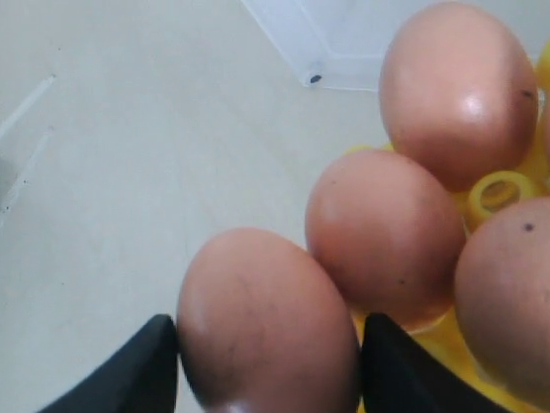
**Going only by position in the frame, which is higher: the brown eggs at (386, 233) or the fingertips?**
the brown eggs at (386, 233)

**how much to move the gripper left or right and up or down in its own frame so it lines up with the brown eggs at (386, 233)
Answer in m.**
0.028 m to the right / 0.026 m up

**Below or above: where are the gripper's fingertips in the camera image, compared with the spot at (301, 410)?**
above

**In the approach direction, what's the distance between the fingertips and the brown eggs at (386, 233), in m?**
0.010 m

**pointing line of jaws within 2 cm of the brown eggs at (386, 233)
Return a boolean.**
false

